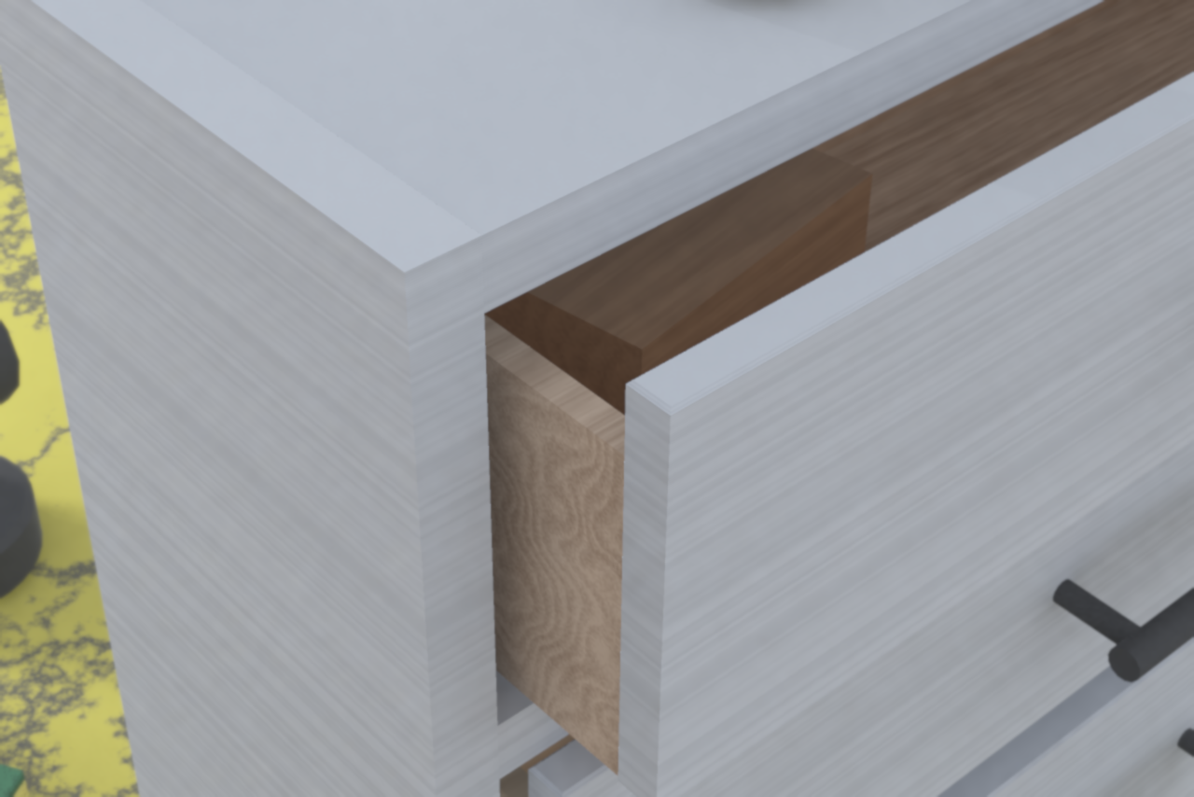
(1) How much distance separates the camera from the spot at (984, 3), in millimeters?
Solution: 469
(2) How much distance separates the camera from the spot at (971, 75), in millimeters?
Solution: 690
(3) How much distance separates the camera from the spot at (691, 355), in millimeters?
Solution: 401
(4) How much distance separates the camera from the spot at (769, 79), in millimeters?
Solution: 439
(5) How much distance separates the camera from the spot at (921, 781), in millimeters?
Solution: 619
